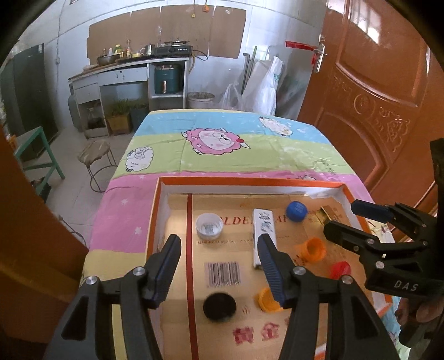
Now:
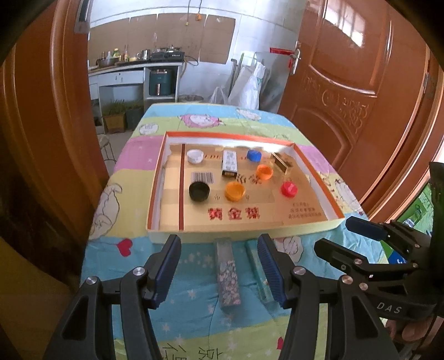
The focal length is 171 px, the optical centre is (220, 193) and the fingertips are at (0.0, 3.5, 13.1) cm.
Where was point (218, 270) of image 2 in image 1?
out of view
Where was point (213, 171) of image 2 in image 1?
[240, 257]
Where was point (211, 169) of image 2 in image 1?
[236, 255]
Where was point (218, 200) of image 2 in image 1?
[248, 314]
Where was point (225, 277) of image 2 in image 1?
out of view
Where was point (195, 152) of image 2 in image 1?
[209, 217]
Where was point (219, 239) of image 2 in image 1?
out of view
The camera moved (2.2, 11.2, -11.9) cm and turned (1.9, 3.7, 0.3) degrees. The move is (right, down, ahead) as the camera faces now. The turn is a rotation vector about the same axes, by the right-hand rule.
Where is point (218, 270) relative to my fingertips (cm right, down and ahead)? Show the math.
Match in image 1: out of view, so can't triangulate
Depth by eye ≈ 17.1 cm
Right of the camera ≈ -0.2 cm
Down from the camera ≈ 8.3 cm
Offset = (right, down, depth) − fingertips = (-0.2, 8.3, 17.1) − (0.0, 3.5, 13.1) = (-0.2, 4.8, 4.0) cm
If I closed now, would that point be between the fingertips? no
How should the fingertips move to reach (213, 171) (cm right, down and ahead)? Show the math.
Match in image 1: (240, 257)
Lens distortion: small
Without the rotation = (240, 257) rotated by (-1.9, -3.7, -0.3) degrees = (229, 263)
Shift in y = 263 − 171 = 92 px
Pixels from centre = 263 − 193 = 70 px
Depth = (focal length × move down − pixels from centre × move ahead) / shift = (171 × 11.2 − 70 × (-11.9)) / 92 = (1915.2 − (-833)) / 92 = 2748.2 / 92 = 29.9 cm
Right of the camera ≈ -1.2 cm
Down from the camera ≈ -4.0 cm
Offset = (right, down, depth) − fingertips = (-1.2, -4.0, 29.9) − (0.0, 3.5, 13.1) = (-1.2, -7.5, 16.8) cm
If I closed now, would that point be between the fingertips? no
